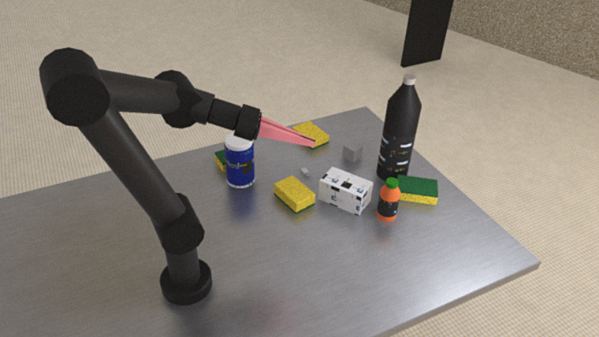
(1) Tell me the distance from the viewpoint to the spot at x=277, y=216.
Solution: Maybe 1.28 metres.
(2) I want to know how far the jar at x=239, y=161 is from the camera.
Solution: 1.30 metres.
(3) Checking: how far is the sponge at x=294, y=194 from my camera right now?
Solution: Maybe 1.30 metres.
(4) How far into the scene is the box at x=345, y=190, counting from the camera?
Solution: 1.27 metres, roughly.
